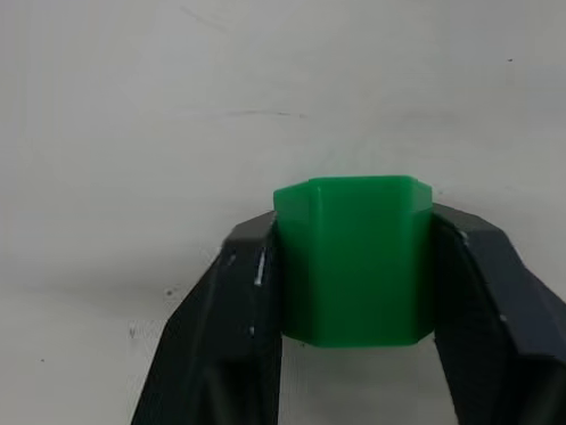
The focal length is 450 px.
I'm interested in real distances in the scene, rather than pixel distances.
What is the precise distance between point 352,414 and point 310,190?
4.2cm

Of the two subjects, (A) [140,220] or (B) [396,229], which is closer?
(B) [396,229]

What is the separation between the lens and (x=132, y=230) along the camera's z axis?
0.344 feet

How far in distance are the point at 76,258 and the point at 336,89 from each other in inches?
2.84

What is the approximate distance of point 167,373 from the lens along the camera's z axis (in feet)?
0.21

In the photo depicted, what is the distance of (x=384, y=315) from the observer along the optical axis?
7.8cm

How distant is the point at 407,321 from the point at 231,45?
0.08 metres

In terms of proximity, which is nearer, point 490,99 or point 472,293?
point 472,293

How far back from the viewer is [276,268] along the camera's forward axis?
0.270ft

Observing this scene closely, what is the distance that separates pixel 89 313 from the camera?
104 millimetres

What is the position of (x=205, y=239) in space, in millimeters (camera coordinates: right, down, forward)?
(-18, 6, 104)

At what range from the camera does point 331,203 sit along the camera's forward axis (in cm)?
7.8

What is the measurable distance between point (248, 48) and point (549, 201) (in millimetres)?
80

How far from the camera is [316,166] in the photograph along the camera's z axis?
10.4 centimetres

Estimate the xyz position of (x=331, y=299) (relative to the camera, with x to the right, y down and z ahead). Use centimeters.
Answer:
(0.9, 1.5, 7.9)

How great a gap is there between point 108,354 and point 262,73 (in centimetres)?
7.4

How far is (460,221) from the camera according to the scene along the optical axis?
7.9 centimetres

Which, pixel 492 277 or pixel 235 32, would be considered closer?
pixel 492 277

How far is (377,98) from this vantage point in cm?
10.5

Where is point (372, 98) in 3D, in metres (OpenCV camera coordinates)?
(0.022, -0.027, 0.105)

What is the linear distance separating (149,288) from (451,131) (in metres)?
0.08
